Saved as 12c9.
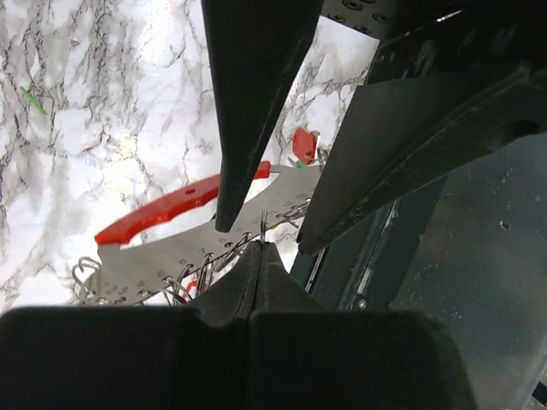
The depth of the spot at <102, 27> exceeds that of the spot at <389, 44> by 7.2 in.
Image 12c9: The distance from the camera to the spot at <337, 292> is 17.0 in.
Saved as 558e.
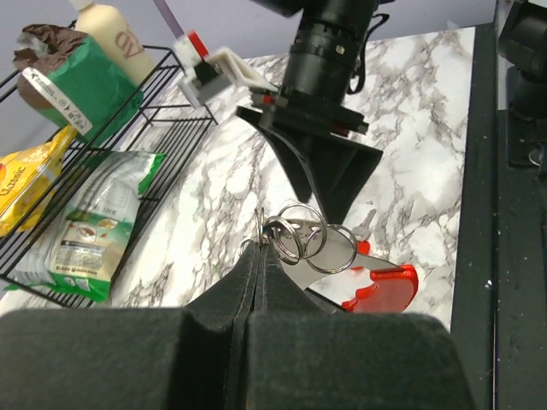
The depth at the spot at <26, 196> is 16.0 in.
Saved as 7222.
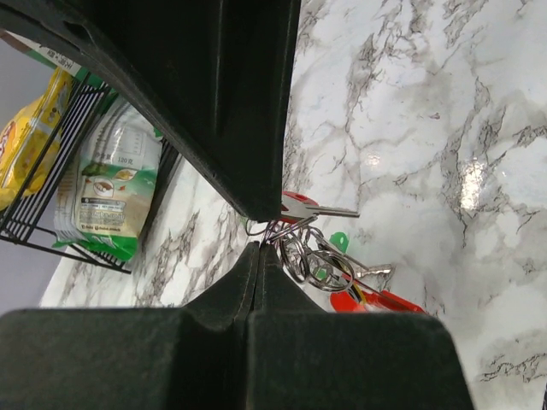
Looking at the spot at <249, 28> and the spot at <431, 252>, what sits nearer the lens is the spot at <249, 28>.
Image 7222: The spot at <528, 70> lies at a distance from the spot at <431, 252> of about 6.9 in.
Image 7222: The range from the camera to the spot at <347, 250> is 12.1 in.
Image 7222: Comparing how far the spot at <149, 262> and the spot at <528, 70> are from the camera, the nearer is the spot at <528, 70>.
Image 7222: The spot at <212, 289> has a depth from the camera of 3.7 in.
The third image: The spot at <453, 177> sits 11.0 in from the camera.
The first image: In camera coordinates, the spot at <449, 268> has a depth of 18.6 in.
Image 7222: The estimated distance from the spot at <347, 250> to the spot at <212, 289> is 9.1 in.
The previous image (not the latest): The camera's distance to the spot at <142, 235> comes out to 22.3 in.
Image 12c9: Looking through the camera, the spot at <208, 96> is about 13.0 in away.
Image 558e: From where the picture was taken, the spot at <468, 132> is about 18.4 in away.
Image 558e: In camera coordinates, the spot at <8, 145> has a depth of 22.6 in.
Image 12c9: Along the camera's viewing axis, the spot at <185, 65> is 12.5 in out.
